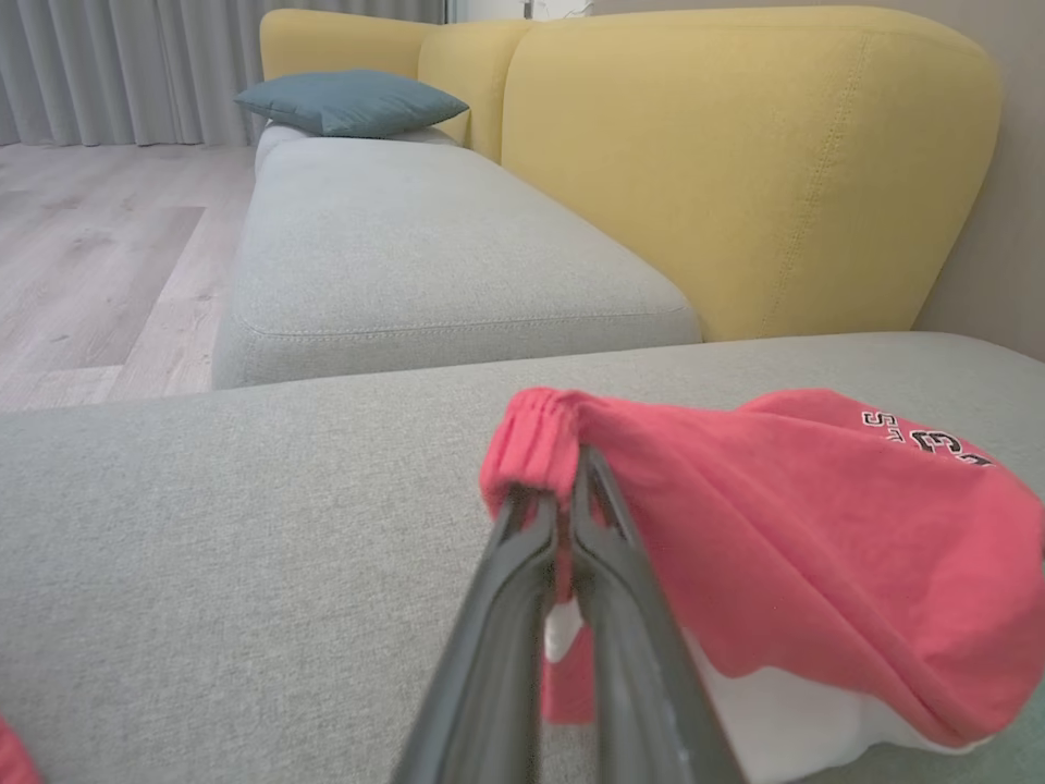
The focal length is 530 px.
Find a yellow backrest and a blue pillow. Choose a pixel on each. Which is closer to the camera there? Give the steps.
Yellow backrest: at (761, 137), depth ≈ 61.6 cm
Blue pillow: at (369, 105), depth ≈ 138.5 cm
Depths: 61.6 < 138.5
Answer: yellow backrest
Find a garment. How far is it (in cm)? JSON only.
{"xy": [848, 540], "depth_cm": 15.5}
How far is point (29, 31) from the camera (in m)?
2.32
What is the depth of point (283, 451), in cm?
29.0
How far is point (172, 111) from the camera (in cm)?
272.3
